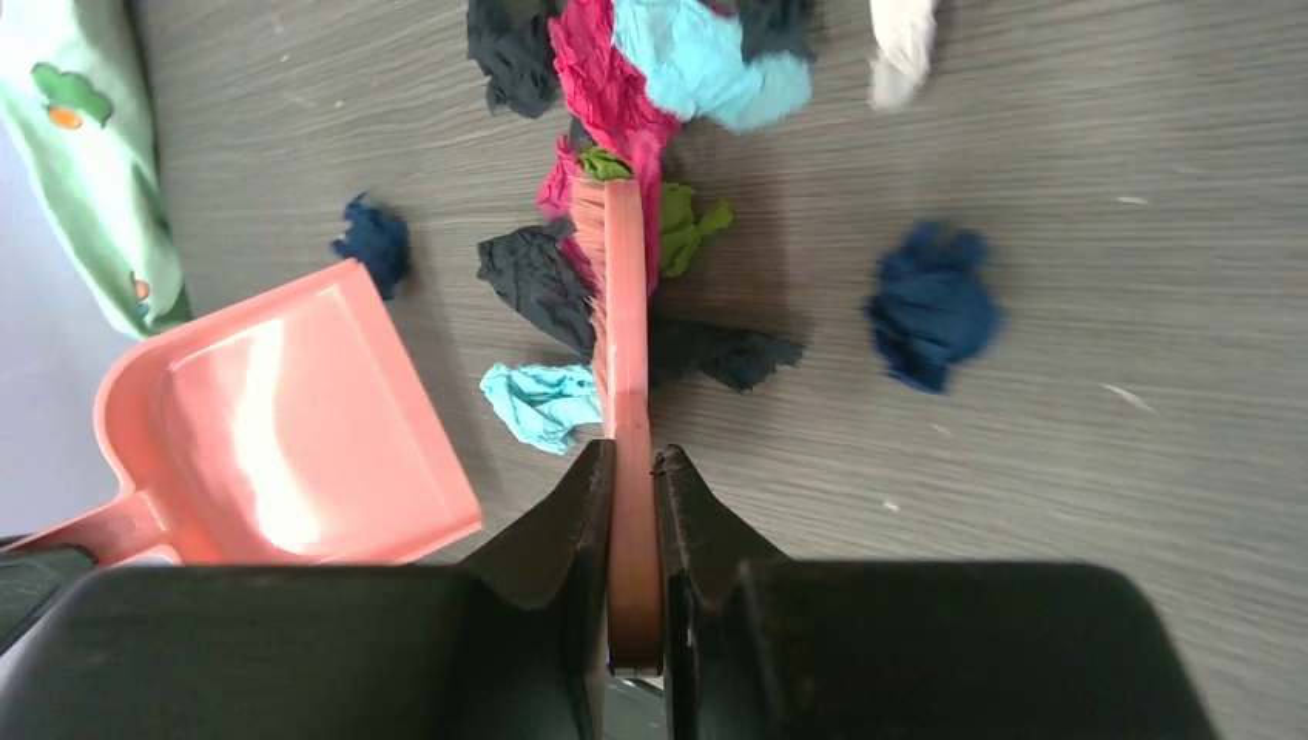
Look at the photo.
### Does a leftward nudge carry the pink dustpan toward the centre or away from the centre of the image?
Away from the centre

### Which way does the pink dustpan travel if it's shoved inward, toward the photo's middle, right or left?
Right

